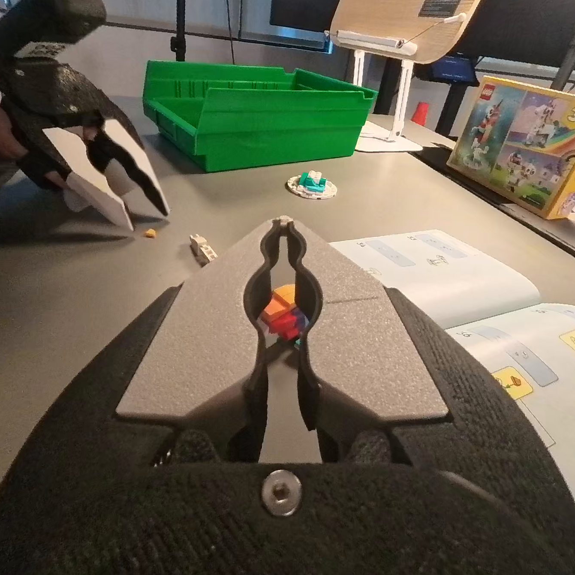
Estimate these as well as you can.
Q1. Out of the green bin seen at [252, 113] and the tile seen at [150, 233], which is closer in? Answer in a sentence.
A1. Of the green bin seen at [252, 113] and the tile seen at [150, 233], nearest the camera position is the tile.

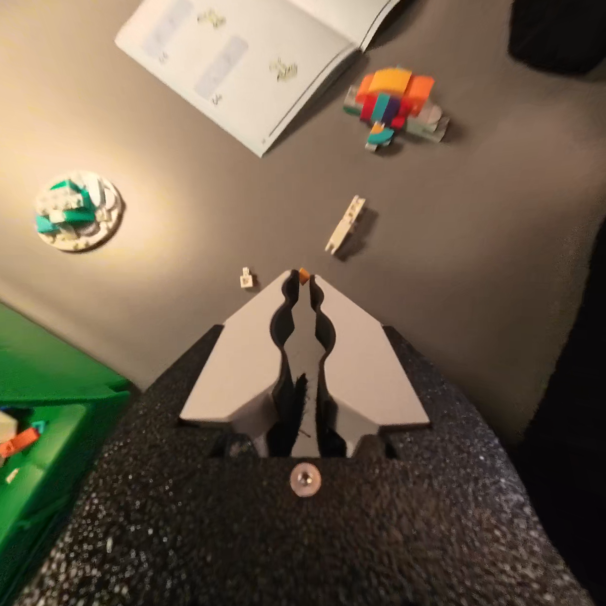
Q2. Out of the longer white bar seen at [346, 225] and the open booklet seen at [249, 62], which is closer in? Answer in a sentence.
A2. Of the longer white bar seen at [346, 225] and the open booklet seen at [249, 62], nearest the camera position is the longer white bar.

